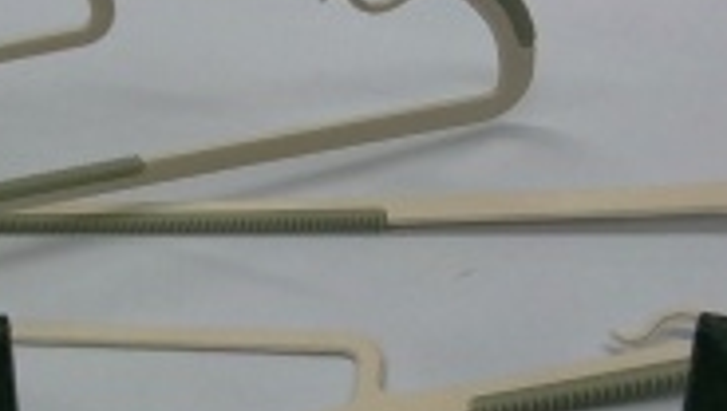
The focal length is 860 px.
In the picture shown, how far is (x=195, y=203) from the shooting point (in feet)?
0.934

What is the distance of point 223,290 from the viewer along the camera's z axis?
0.258 meters

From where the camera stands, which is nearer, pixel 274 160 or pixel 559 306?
pixel 559 306

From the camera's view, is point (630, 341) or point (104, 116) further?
point (104, 116)

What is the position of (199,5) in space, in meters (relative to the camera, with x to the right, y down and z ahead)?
(-0.079, -0.094, 0.413)

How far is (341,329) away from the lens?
0.241 meters

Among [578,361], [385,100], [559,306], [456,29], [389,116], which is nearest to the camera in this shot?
[578,361]

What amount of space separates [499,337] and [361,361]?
3.8cm

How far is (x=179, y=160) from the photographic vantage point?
0.296m

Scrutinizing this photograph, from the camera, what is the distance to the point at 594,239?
0.862ft

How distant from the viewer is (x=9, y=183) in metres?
0.285

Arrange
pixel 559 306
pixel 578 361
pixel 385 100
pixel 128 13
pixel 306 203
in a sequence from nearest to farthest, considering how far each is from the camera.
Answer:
pixel 578 361 < pixel 559 306 < pixel 306 203 < pixel 385 100 < pixel 128 13

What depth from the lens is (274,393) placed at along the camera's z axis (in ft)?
0.738

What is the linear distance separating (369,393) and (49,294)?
111 mm

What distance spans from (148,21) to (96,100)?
0.069 meters

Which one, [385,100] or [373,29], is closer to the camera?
[385,100]

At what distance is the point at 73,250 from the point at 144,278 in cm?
3.1

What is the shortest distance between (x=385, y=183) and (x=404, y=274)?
4.5 centimetres

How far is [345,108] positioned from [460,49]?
0.058 metres

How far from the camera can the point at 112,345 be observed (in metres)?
0.242

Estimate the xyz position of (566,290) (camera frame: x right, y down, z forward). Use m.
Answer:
(0.056, 0.024, 0.247)

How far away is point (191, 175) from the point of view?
29.9 cm

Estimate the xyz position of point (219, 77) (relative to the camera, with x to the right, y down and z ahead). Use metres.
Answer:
(-0.060, -0.052, 0.359)
